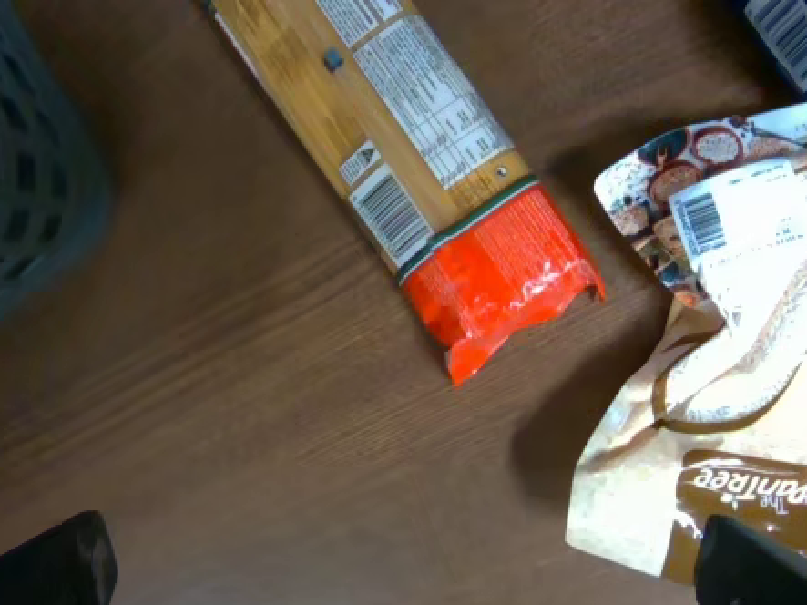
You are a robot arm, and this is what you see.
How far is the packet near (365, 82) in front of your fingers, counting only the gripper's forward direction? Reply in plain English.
The forward distance from the fingertips along the tool axis to the packet near (365, 82) is 23.4 cm.
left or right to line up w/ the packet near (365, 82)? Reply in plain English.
Aligning the TCP with the packet near (365, 82) requires a shift to the left.
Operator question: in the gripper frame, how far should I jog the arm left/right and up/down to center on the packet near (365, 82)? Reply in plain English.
Aligning the claw with the packet near (365, 82) in the gripper's frame takes 2.2 cm left and 6.0 cm up.
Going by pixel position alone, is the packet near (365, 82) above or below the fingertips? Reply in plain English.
The packet near (365, 82) appears above the fingertips in the photo.
